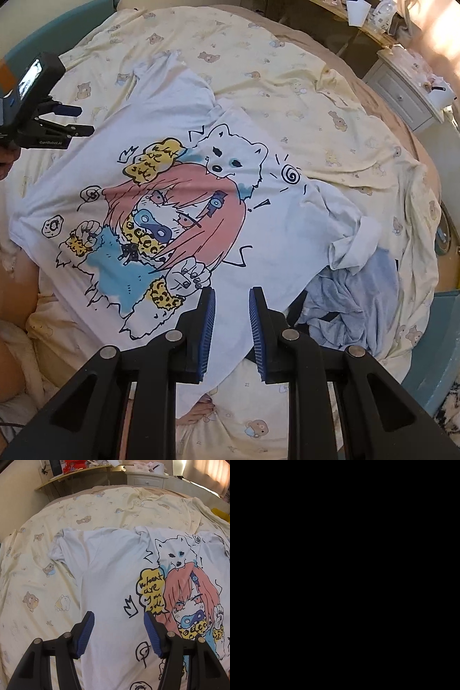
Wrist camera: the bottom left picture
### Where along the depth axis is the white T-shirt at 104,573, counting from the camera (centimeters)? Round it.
29 cm

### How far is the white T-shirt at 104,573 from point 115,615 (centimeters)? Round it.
11 cm

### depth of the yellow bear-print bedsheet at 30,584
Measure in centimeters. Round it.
28 cm

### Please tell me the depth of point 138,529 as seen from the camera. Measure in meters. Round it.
0.32 m

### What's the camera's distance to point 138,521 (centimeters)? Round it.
39 cm

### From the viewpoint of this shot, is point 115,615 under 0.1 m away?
no

